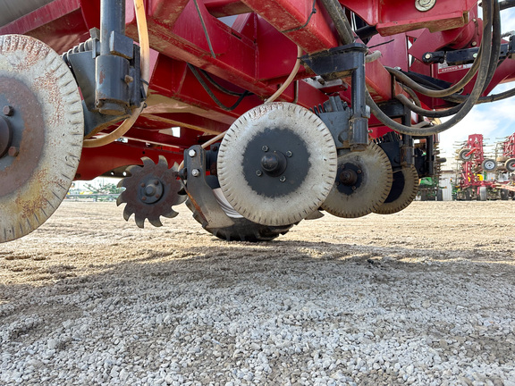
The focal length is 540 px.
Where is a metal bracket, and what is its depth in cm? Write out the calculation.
Position in the image: (357, 73)
Edge pixels: (334, 48), (367, 146)
Size in the image = √((367 - 334)² + (146 - 48)²) = 103 px
Actual size ≈ 50.6 cm
Distance = focal length × actual size / size in the image = 540 × 50.6 / 103 = 265.3 cm
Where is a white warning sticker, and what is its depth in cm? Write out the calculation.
Position in the image: (451, 68)
Edge pixels: (438, 69), (471, 66)
Size in the image = √((471 - 438)² + (69 - 66)²) = 33 px
Actual size ≈ 23.7 cm
Distance = focal length × actual size / size in the image = 540 × 23.7 / 33 = 387.8 cm
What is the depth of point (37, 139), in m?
2.21
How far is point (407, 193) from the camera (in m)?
3.86
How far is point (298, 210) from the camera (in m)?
2.63
